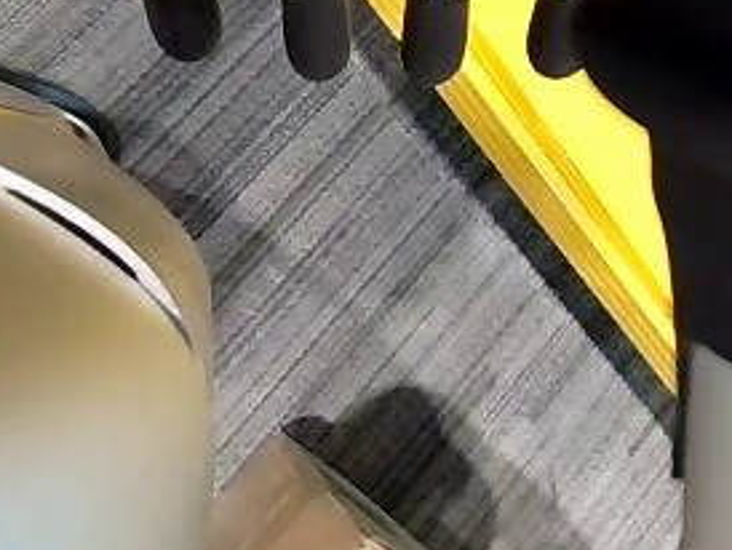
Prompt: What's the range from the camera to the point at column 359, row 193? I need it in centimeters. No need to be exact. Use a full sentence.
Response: The camera sees the point at column 359, row 193 at a depth of 68 cm.

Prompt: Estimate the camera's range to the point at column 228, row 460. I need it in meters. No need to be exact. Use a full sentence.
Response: The range from the camera to the point at column 228, row 460 is 0.68 m.

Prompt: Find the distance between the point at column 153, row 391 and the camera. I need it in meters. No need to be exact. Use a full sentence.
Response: The depth of the point at column 153, row 391 is 0.18 m.

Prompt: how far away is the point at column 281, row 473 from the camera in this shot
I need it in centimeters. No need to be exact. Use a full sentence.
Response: From the viewpoint of this photo, the point at column 281, row 473 is 63 cm away.

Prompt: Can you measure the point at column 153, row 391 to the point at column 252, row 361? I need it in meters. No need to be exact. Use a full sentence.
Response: The estimated distance from the point at column 252, row 361 to the point at column 153, row 391 is 0.49 m.

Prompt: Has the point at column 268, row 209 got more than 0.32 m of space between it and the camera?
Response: yes

